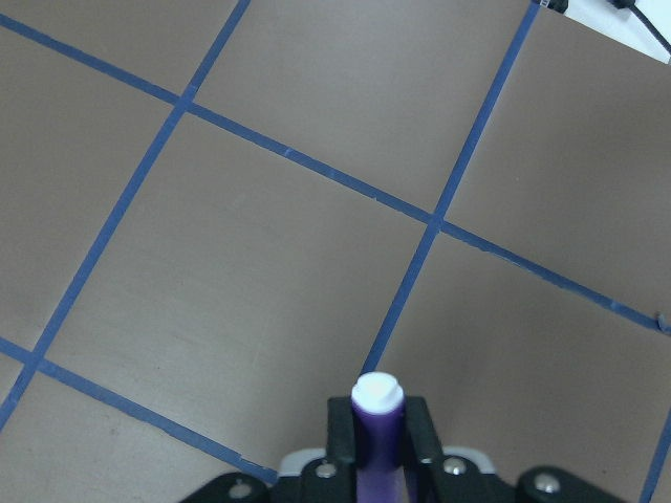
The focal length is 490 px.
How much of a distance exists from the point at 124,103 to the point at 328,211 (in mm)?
200

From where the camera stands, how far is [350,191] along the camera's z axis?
16.44 inches

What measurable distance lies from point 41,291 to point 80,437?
0.118 meters

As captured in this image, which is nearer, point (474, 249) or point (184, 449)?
point (184, 449)

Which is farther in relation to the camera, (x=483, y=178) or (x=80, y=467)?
(x=483, y=178)

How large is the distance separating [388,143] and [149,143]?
20.5cm

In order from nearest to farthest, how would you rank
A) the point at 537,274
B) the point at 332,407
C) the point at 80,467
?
the point at 332,407, the point at 80,467, the point at 537,274

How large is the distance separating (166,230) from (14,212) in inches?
4.89

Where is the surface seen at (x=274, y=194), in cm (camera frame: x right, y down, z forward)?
(-5.4, -5.0, 41.3)

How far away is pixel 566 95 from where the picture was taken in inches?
17.56

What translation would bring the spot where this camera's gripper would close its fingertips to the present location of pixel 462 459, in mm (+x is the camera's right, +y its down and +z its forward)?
(17, -9, -46)

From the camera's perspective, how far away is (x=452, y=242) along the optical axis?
41.5 centimetres

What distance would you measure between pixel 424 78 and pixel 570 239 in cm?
19.3

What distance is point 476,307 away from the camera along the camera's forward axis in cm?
40.6

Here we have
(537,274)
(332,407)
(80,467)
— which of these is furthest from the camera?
(537,274)

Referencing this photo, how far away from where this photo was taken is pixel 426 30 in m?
0.449

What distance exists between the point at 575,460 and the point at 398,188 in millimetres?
264

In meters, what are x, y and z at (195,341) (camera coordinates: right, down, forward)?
(-0.114, 0.070, 0.388)

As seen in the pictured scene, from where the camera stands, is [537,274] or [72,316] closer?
[72,316]

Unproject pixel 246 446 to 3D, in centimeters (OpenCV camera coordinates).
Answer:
(-7.1, 15.0, 37.6)

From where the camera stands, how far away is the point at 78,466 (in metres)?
0.366

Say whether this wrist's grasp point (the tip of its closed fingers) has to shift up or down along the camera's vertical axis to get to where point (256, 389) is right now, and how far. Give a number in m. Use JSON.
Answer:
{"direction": "down", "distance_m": 0.050}

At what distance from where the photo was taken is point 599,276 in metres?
0.417

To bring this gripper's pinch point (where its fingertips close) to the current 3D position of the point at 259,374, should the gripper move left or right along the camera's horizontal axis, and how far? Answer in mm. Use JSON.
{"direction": "left", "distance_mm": 75}

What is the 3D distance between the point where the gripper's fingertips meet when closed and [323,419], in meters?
0.236

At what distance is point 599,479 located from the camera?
0.387 metres

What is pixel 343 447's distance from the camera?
0.124 metres
